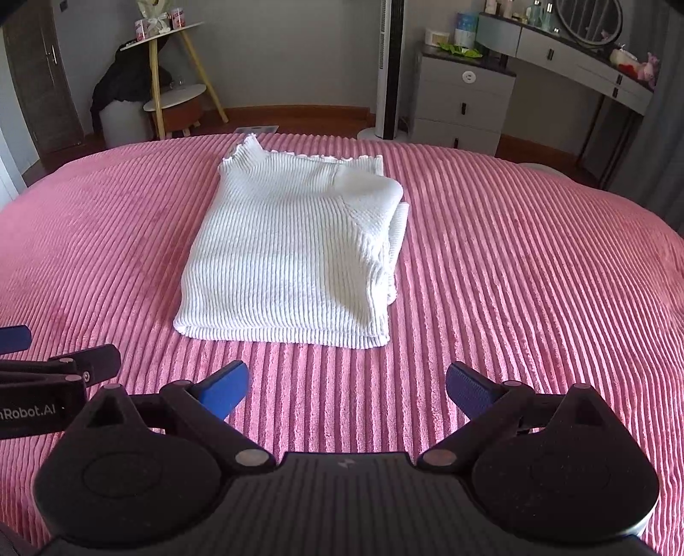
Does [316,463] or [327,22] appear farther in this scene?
[327,22]

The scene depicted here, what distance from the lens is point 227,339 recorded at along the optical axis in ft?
0.825

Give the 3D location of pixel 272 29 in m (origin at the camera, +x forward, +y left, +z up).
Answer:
(1.203, 0.382, 1.361)

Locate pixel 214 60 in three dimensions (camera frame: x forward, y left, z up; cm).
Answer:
(132.9, 73.4, 130.7)

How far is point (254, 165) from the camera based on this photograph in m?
0.356

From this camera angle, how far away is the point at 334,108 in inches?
61.24

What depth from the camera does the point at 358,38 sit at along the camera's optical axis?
1.222m

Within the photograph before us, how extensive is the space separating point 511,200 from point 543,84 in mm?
1417

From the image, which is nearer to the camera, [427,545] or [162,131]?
[427,545]

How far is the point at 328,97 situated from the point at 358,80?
7.92 inches

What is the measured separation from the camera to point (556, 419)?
0.065m

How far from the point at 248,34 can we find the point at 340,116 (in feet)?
2.345

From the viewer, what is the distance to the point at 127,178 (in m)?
0.430

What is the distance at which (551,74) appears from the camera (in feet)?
3.530

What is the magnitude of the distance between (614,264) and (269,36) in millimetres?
1759

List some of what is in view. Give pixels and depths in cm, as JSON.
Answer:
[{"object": "white sweater", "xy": [295, 252], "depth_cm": 25.9}]

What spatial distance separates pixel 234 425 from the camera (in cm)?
21.7

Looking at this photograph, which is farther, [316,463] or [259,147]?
[259,147]
